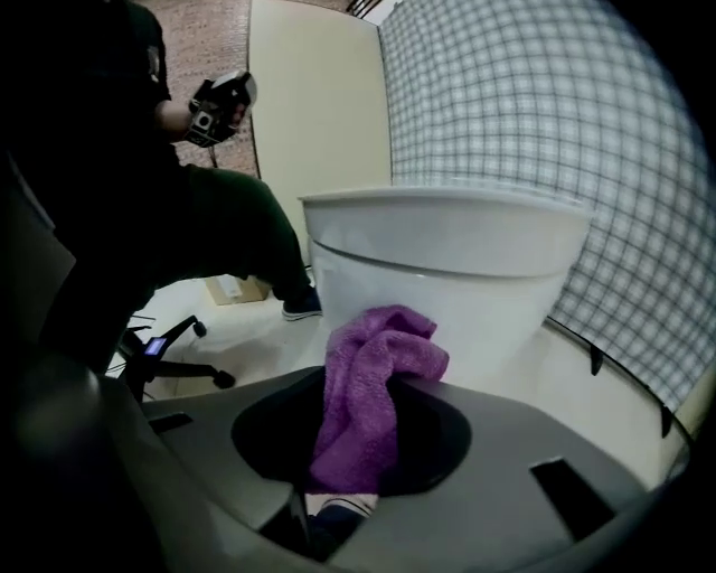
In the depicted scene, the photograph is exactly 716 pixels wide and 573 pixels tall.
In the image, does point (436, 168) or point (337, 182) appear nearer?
point (436, 168)

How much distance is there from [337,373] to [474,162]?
0.886 m

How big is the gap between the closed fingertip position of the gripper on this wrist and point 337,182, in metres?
1.072

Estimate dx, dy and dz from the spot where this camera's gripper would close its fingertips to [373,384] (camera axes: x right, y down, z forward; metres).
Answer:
(0.016, -0.005, -0.032)

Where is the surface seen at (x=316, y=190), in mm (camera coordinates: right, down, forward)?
(-225, -551, 895)

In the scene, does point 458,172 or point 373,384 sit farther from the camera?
point 458,172

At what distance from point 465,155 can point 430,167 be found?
226 millimetres

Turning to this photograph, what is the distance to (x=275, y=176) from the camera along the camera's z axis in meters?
0.757

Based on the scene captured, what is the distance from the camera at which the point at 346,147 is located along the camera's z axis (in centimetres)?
84.9

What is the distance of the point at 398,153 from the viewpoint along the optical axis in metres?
0.918

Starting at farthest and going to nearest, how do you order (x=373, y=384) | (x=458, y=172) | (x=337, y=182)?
(x=337, y=182), (x=458, y=172), (x=373, y=384)

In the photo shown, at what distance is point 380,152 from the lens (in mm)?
956

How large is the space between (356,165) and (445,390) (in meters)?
1.183

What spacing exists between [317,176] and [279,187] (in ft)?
0.742

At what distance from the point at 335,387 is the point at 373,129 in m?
1.321

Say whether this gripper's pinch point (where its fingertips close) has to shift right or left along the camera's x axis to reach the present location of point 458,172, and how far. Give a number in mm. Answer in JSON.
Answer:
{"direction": "right", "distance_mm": 483}

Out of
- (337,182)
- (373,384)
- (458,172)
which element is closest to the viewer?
(373,384)

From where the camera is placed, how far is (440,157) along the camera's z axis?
2.196 ft

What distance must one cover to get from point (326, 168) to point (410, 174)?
50.8 centimetres

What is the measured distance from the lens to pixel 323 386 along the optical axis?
85 mm

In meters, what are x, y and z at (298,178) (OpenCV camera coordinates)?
(-0.312, -0.592, 0.817)

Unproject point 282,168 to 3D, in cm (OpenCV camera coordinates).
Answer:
(-38.4, -62.4, 75.4)

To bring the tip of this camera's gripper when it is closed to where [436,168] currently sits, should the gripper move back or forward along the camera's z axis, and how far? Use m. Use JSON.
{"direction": "forward", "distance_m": 0.609}

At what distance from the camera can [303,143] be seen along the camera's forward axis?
739 millimetres

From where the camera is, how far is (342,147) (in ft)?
2.762

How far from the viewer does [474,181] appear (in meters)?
0.567
